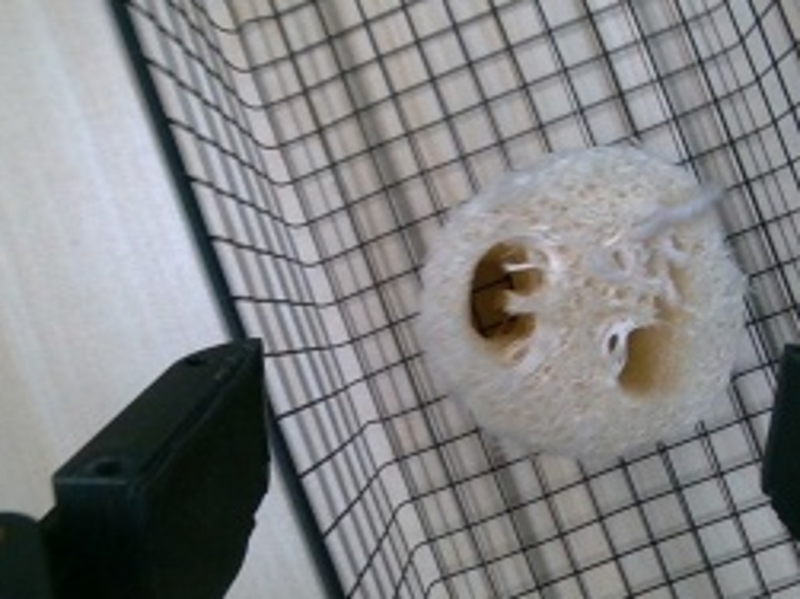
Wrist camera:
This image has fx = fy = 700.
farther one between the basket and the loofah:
basket
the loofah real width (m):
0.059
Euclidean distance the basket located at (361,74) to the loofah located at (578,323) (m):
0.126
